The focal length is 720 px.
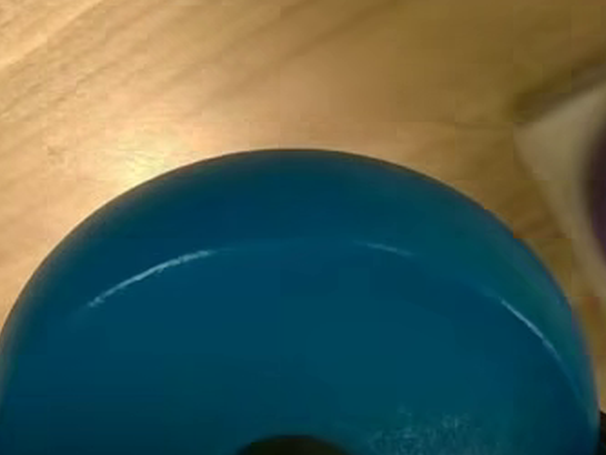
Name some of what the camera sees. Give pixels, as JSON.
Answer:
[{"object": "dark blue ring", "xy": [299, 301]}]

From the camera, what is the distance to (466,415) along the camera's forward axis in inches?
2.68

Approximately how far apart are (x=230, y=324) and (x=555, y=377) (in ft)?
0.101

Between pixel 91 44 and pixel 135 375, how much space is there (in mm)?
164

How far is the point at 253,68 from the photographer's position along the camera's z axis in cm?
21.2

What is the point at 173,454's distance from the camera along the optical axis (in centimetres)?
6.9

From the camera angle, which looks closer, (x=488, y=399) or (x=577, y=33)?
(x=488, y=399)

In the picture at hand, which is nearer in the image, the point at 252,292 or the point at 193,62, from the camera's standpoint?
the point at 252,292

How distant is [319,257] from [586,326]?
21.2cm

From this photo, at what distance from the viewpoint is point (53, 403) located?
0.218 ft

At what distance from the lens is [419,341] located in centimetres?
6.5

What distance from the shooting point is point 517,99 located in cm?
21.9

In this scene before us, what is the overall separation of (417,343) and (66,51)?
0.176 metres

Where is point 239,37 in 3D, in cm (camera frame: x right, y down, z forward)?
(-1.9, -5.6, 20.8)

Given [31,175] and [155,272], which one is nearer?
[155,272]

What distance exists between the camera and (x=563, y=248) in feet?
0.778

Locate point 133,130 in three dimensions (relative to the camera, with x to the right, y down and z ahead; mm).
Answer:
(-52, -30, 217)

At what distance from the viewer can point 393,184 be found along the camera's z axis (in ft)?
0.223
